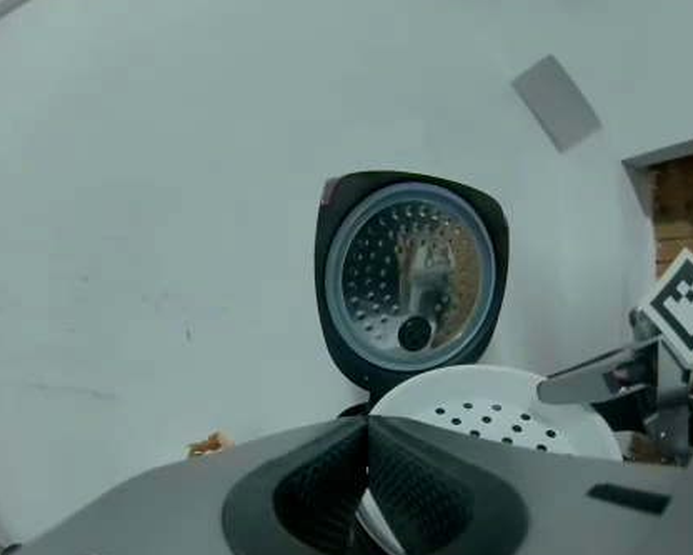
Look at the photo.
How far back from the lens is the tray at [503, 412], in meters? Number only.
0.223
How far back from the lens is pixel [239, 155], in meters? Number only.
0.376
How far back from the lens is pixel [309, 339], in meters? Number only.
0.388
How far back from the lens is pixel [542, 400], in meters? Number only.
0.195
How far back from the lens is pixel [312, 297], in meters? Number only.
0.391
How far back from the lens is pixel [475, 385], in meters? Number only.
0.255
